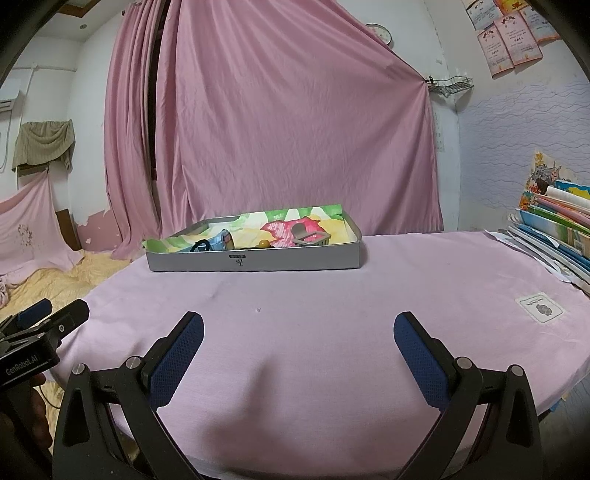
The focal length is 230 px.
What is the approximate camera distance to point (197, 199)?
1.049 m

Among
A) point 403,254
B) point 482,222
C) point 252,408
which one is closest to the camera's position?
point 252,408

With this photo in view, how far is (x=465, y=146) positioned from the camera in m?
0.966

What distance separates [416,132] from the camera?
94.8cm

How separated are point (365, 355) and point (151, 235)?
65.71 inches

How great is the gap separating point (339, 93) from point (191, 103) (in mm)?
789

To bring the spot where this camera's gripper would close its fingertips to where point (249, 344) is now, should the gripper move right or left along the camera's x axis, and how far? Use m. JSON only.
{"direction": "left", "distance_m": 0.040}

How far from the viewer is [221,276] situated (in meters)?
0.297

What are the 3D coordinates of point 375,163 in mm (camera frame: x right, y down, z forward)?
(400, -430, 1036)

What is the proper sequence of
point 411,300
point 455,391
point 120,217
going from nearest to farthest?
point 455,391 < point 411,300 < point 120,217

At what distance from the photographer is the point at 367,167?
3.434ft

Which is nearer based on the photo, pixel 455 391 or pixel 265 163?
pixel 455 391

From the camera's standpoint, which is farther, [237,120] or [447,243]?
[237,120]

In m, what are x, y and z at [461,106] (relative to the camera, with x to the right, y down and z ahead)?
(0.990, -0.851, 0.878)

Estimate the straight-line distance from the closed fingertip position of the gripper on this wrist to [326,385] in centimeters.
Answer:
5.7

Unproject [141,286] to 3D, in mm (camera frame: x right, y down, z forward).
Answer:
(-228, 55, 275)

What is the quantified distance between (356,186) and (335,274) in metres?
0.900

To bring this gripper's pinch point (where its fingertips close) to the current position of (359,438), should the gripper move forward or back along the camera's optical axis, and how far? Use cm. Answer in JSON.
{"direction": "back", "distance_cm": 4.1}

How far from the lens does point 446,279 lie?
0.777 ft

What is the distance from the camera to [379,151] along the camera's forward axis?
101.8cm

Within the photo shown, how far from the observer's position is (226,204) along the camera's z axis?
1085mm

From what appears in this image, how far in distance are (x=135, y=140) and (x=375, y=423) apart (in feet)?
5.581

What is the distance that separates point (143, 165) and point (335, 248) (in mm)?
1501

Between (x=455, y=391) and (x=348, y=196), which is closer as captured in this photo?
(x=455, y=391)

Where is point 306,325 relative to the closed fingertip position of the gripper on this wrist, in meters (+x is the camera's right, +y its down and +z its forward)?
(0.008, 0.031, 0.065)

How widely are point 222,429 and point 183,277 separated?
0.245m

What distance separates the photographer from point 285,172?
107.8 cm
